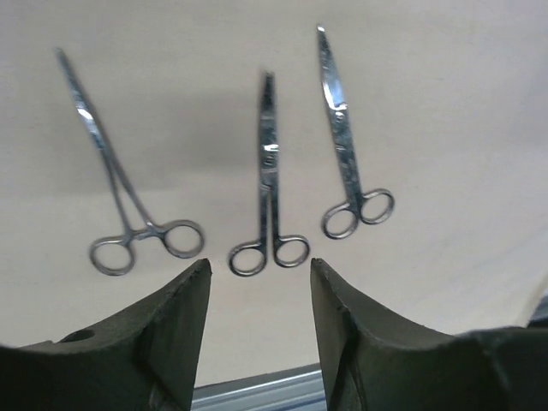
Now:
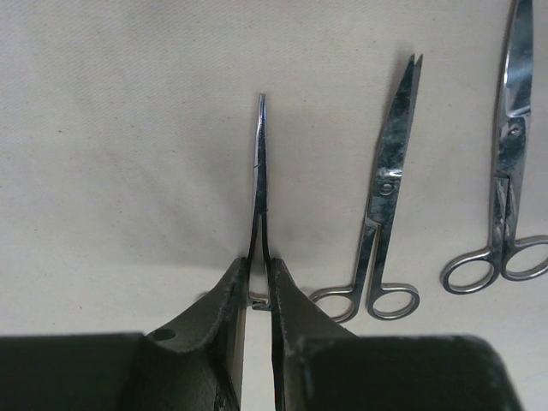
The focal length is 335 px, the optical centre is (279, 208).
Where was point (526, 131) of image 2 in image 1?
[347, 118]
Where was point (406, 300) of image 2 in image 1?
[301, 249]
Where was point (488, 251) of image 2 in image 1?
[347, 203]
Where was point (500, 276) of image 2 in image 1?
[360, 222]
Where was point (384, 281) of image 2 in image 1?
[281, 233]
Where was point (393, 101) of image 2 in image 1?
[262, 100]
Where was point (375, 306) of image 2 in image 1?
[279, 257]
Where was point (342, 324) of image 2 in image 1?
[257, 275]
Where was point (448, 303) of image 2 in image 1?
[331, 248]
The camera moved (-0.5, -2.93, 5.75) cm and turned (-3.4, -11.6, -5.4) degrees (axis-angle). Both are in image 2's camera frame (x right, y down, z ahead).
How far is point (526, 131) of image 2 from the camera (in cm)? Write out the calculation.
Same point in image 1: (347, 118)
Lens distortion: small
Without the rotation = (347, 118) rotated by (3.4, 11.6, 5.4) degrees = (434, 100)
Disparity in x = 434 − 526 = -92 px
Pixels from centre = 434 − 279 = 155 px
Depth = (focal length × move right − pixels from centre × move ahead) / disparity = (335 × (-0.5) − 155 × 5.75) / (-92) = (-167.5 − 891.25) / (-92) = -1058.75 / (-92) = 11.5 cm
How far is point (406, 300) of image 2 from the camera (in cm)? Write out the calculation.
Same point in image 1: (301, 249)
Lens distortion: small
Without the rotation = (301, 249) rotated by (3.4, 11.6, 5.4) degrees = (367, 235)
Disparity in y = 235 − 300 = -65 px
Pixels from centre = 235 − 208 = 27 px
Depth = (focal length × move down − pixels from centre × move ahead) / disparity = (335 × (-2.93) − 27 × 5.75) / (-65) = (-981.55 − 155.25) / (-65) = -1136.8 / (-65) = 17.5 cm
